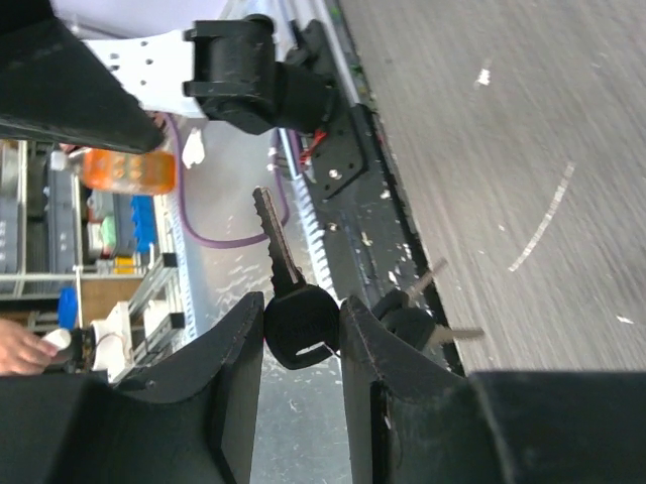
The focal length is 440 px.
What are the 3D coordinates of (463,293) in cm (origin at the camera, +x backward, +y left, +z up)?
(-33.4, -10.7, -4.0)

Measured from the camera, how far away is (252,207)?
0.59 m

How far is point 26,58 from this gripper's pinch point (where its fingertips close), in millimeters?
148

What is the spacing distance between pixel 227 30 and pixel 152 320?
2.142ft

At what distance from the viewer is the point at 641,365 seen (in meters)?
0.24

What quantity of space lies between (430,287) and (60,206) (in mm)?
3969

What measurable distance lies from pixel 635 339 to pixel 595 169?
101 millimetres

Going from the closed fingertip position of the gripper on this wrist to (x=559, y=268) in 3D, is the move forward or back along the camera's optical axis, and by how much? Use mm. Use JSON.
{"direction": "forward", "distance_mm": 131}

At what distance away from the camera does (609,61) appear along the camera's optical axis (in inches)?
10.35

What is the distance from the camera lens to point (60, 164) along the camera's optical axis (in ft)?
2.36

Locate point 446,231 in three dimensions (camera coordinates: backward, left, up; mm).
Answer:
(-349, -97, 8)

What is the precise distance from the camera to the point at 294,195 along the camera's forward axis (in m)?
0.51

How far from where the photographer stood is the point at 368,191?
417 mm

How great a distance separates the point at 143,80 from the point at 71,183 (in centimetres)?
393.0

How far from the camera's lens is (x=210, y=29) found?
367 mm

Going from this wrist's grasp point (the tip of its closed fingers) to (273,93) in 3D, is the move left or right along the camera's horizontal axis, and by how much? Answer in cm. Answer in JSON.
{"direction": "left", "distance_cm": 3.7}

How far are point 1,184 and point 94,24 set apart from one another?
358.7 cm

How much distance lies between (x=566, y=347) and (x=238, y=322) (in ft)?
0.80

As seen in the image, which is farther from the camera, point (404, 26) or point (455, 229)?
point (404, 26)

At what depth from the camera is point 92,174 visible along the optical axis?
0.72 m

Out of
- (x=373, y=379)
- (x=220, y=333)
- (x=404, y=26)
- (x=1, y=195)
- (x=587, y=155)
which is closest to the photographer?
(x=373, y=379)

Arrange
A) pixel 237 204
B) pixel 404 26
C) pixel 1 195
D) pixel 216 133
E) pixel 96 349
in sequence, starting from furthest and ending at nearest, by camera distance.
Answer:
pixel 1 195
pixel 96 349
pixel 216 133
pixel 237 204
pixel 404 26

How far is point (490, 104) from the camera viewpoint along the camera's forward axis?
1.059 feet

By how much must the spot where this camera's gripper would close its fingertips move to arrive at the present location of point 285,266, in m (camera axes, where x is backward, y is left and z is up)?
(0.001, 0.005, 0.012)

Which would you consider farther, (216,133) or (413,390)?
(216,133)

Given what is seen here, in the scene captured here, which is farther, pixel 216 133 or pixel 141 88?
pixel 216 133

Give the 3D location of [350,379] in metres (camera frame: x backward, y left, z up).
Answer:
(-0.095, -0.006, -0.030)
